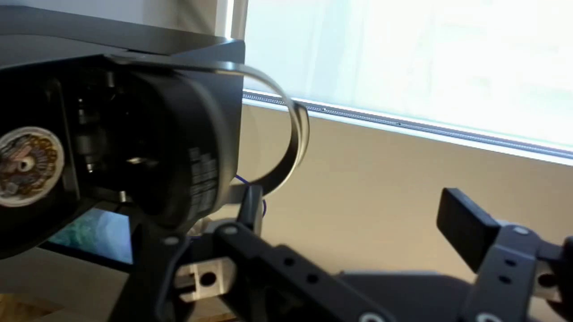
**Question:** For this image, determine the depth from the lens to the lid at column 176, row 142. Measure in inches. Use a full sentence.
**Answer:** In this image, the depth of the lid at column 176, row 142 is roughly 8.1 inches.

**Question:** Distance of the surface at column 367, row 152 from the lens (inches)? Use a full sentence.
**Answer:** The range from the camera to the surface at column 367, row 152 is 32.2 inches.

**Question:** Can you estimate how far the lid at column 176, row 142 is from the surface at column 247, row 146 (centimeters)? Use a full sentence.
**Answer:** Taking depth into account, the surface at column 247, row 146 and the lid at column 176, row 142 are 65.0 centimeters apart.

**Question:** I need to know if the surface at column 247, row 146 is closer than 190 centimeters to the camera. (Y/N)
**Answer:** Y

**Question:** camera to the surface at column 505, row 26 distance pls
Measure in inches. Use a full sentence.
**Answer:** The surface at column 505, row 26 lies at roughly 29.1 inches from the camera.

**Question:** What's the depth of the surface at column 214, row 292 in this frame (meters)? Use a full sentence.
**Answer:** The surface at column 214, row 292 is at a depth of 0.117 meters.

